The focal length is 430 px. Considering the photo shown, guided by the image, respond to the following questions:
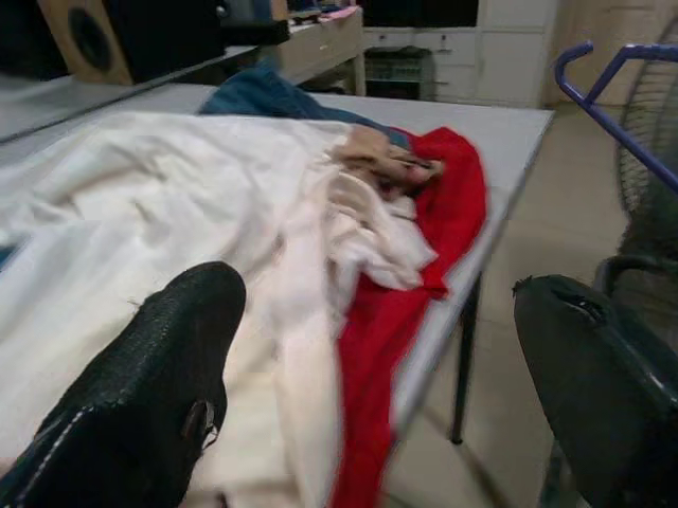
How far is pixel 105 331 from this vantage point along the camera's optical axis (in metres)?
0.20

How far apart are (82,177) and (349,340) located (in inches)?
8.50

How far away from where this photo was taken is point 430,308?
11.02 inches

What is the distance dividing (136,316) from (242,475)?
0.12m

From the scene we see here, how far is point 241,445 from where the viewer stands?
0.589 feet

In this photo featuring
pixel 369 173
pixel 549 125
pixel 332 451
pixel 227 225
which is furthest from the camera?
pixel 549 125

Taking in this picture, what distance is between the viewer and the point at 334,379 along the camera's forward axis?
0.20 metres

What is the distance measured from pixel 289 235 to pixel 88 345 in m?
0.13

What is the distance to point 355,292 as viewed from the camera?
11.09 inches

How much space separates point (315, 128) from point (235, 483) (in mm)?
315

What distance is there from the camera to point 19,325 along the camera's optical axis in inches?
8.12

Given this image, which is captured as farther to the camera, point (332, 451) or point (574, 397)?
point (332, 451)

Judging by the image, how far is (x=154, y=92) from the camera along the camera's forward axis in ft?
2.67

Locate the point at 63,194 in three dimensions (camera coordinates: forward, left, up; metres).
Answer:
(0.289, 0.189, 0.042)

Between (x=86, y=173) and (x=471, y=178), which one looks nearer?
(x=86, y=173)

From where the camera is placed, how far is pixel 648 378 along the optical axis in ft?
0.20

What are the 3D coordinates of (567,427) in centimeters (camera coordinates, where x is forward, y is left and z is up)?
(7.9, -4.1, -3.2)

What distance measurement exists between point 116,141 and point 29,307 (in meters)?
0.15

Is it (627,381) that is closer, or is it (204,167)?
(627,381)

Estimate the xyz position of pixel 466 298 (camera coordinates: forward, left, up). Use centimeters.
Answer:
(29.2, -8.4, -3.0)

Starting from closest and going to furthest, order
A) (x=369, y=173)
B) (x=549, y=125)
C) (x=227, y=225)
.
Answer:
(x=227, y=225)
(x=369, y=173)
(x=549, y=125)

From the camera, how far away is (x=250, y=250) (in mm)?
269

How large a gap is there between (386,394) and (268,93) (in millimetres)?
307
